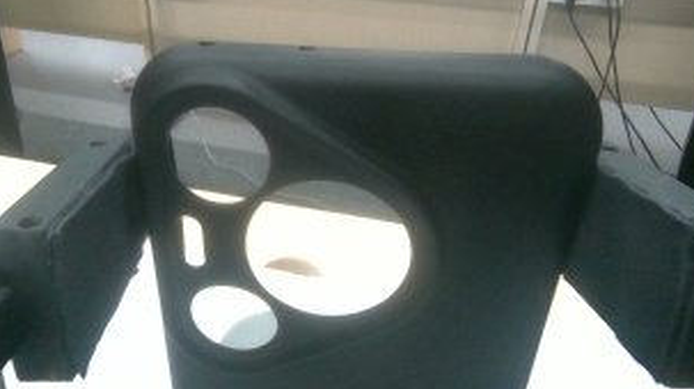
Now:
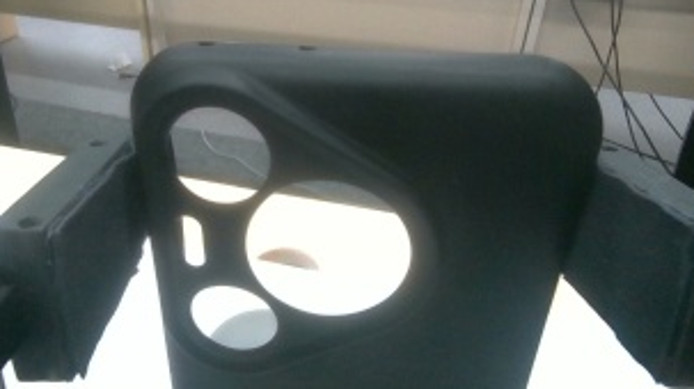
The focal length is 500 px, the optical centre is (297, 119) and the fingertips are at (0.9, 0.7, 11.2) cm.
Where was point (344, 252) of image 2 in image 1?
[345, 259]
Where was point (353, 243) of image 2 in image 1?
[354, 251]
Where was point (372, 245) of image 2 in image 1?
[371, 251]
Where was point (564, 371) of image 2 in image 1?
[564, 370]
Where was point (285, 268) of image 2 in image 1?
[288, 275]
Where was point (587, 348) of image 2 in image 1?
[587, 348]
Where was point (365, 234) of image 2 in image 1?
[364, 242]
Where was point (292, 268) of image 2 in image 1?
[295, 275]
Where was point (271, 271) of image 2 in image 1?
[274, 276]
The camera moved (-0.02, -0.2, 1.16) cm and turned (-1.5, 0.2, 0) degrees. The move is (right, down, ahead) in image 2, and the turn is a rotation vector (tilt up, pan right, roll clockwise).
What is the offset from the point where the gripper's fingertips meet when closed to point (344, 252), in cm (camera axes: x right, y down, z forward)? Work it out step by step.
In image 1: (345, 259)
Lens distortion: small
Without the rotation = (345, 259) rotated by (1.5, -0.2, 0) degrees = (343, 245)
Shift in y = 245 - 252 = -7 px, too small to triangulate
Depth by eye ≈ 34.8 cm
Right of the camera = (x - centre x) × depth / focal length = (344 - 297) × 34.8 / 500 = 3.3 cm
Down from the camera = (y - centre y) × depth / focal length = (252 - 119) × 34.8 / 500 = 9.3 cm
Offset = (right, down, depth) - fingertips = (3.3, 9.3, 34.8) - (0.9, 0.7, 11.2) = (2.4, 8.6, 23.6) cm
Between the fingers? no
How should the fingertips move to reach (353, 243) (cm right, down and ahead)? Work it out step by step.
In image 1: (354, 251)
Lens distortion: small
Without the rotation = (354, 251) rotated by (1.5, -0.2, 0) degrees = (352, 237)
Shift in y = 237 - 243 = -6 px, too small to triangulate
Depth by eye ≈ 35.7 cm
Right of the camera = (x - centre x) × depth / focal length = (353 - 297) × 35.7 / 500 = 4.0 cm
Down from the camera = (y - centre y) × depth / focal length = (243 - 119) × 35.7 / 500 = 8.9 cm
Offset = (right, down, depth) - fingertips = (4.0, 8.9, 35.7) - (0.9, 0.7, 11.2) = (3.1, 8.2, 24.5) cm
Between the fingers? no
